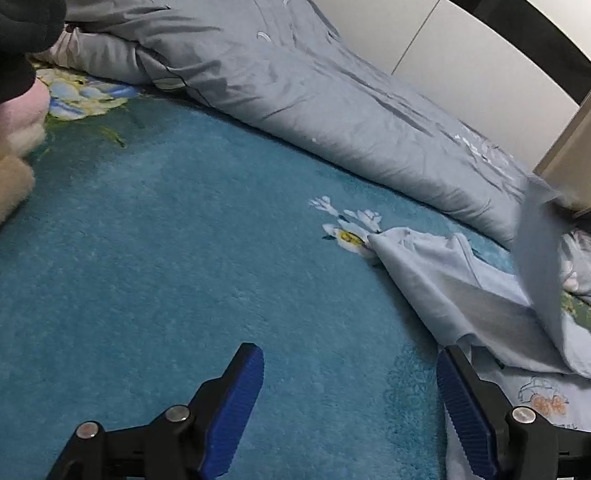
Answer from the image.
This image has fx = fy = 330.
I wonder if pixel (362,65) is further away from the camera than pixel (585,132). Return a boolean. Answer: False
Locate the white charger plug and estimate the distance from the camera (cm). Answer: I can't find the white charger plug in this picture.
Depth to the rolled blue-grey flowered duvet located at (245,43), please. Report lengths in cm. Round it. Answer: Depth: 43 centimeters.
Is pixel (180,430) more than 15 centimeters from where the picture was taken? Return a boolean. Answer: False
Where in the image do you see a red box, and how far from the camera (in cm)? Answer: I can't answer that: there isn't a red box in the photo.
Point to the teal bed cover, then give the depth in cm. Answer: (153,232), 23 centimeters
